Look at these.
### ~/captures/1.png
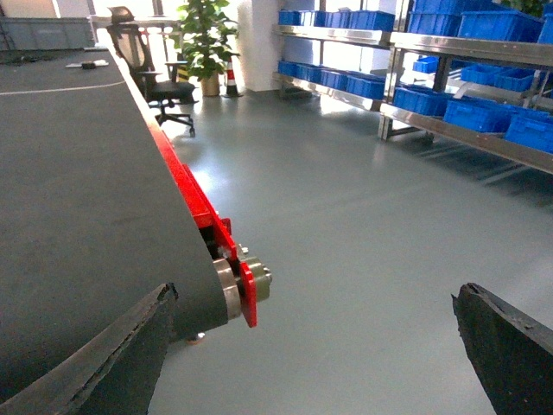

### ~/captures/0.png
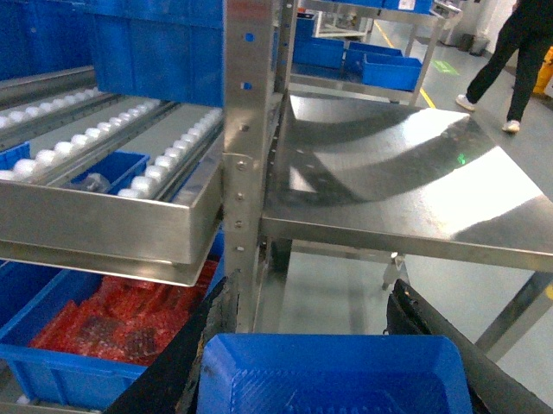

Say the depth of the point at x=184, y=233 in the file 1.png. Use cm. About 52.2 cm.
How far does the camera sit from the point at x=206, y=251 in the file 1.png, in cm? About 48.8 cm.
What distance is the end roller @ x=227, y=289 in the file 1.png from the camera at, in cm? About 45.0 cm.
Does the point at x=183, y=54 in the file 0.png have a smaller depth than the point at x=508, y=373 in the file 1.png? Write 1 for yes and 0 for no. 0
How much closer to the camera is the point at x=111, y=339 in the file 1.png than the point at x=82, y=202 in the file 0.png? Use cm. 24.8 cm.
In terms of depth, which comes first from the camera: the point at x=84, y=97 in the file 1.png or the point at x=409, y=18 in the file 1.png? The point at x=84, y=97 in the file 1.png.
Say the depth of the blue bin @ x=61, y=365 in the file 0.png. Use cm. About 59.4 cm.
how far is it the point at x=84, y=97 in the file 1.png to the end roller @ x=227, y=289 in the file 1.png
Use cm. About 117.6 cm.
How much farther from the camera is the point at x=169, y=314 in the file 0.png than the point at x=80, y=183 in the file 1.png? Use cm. 11.7 cm.
